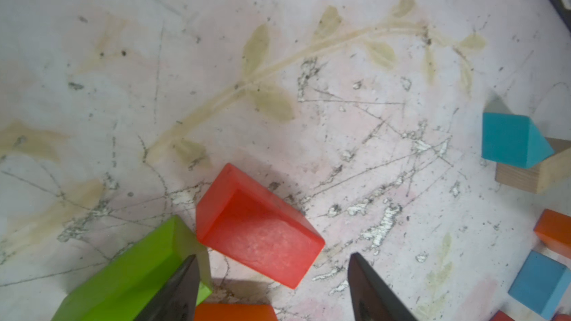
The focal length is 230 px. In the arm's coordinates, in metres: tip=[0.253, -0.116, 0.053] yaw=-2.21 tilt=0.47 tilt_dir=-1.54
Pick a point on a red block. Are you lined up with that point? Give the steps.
Red block: at (256, 236)
Where the gripper would land: (263, 247)
Error right in the picture ~ -0.004 m
Error up in the picture ~ 0.006 m
Picture right, in the arm's axes = (cos(yaw), sin(yaw)) = (cos(-2.21), sin(-2.21)) = (-0.597, -0.803)
Picture up, in the arm's axes = (-sin(yaw), cos(yaw)) = (0.803, -0.597)
Move = error right * picture right + error up * picture up = -0.004 * (-0.597, -0.803) + 0.006 * (0.803, -0.597) = (0.007, 0.000) m
Target = tip + move = (0.253, -0.116) + (0.007, 0.000) = (0.260, -0.116) m
Length of the move = sqrt(0.007**2 + 0.000**2) = 0.007 m
Lined up (within 0.02 m)? 0.007 < 0.02, so yes
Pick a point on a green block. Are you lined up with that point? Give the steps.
Green block: at (123, 289)
Where the gripper would land: (263, 247)
Error right in the picture ~ -0.058 m
Error up in the picture ~ -0.004 m
Picture right, in the arm's axes = (cos(yaw), sin(yaw)) = (cos(-2.21), sin(-2.21)) = (-0.597, -0.803)
Picture up, in the arm's axes = (-sin(yaw), cos(yaw)) = (0.803, -0.597)
Move = error right * picture right + error up * picture up = -0.058 * (-0.597, -0.803) + (-0.004) * (0.803, -0.597) = (0.031, 0.049) m
Target = tip + move = (0.253, -0.116) + (0.031, 0.049) = (0.284, -0.067) m
Length of the move = sqrt(0.031**2 + 0.049**2) = 0.058 m
Lined up (within 0.02 m)? 0.058 >= 0.02, so no
